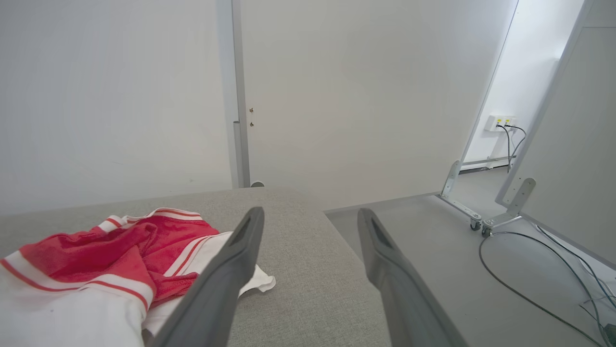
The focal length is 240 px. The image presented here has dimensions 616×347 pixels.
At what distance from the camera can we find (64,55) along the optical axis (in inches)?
16.85

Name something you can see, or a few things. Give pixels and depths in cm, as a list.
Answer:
- garment (96, 250): 25.9 cm

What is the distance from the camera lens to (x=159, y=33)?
0.481m

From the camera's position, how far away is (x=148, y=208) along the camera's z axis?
40.1 cm

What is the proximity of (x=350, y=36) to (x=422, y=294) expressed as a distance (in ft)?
2.504

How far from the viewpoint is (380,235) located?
0.093 m

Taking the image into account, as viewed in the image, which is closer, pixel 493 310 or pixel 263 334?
pixel 263 334

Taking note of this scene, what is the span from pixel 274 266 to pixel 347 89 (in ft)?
2.020

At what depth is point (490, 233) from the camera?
1.041 m

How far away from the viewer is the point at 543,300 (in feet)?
2.443

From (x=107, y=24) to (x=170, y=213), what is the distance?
0.410m

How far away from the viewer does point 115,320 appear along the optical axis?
0.654 ft

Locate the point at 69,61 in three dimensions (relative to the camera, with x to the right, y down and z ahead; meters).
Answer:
(-0.461, -0.252, 0.436)

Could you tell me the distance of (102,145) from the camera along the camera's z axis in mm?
516

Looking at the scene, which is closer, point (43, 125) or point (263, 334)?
point (263, 334)

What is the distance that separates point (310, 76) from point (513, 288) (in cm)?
96.1

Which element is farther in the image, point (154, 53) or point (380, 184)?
point (380, 184)

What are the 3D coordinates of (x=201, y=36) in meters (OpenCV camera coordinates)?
(-0.235, -0.342, 0.516)
